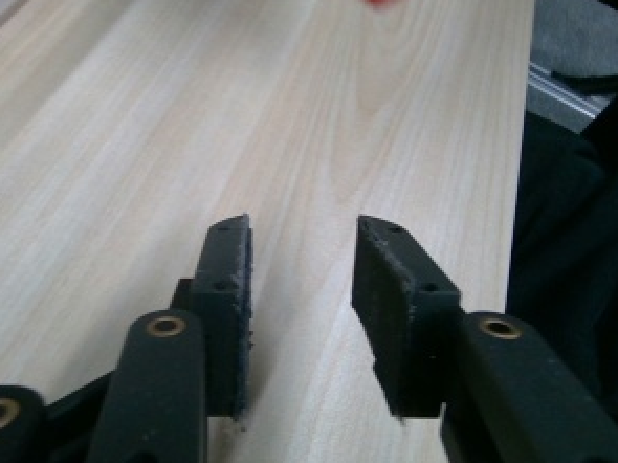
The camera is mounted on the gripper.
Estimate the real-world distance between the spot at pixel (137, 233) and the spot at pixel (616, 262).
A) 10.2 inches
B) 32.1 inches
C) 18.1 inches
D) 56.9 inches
A
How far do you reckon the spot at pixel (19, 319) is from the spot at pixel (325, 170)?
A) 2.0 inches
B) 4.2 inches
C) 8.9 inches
B
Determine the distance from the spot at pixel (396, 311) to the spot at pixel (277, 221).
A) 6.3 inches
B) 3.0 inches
B
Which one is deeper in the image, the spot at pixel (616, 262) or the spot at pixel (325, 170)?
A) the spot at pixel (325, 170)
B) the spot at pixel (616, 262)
B
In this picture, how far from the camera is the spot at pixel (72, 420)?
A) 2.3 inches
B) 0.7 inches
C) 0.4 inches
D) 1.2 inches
A
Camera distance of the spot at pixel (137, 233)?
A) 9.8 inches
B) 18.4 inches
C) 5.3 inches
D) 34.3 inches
C
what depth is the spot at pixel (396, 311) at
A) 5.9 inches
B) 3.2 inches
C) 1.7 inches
B
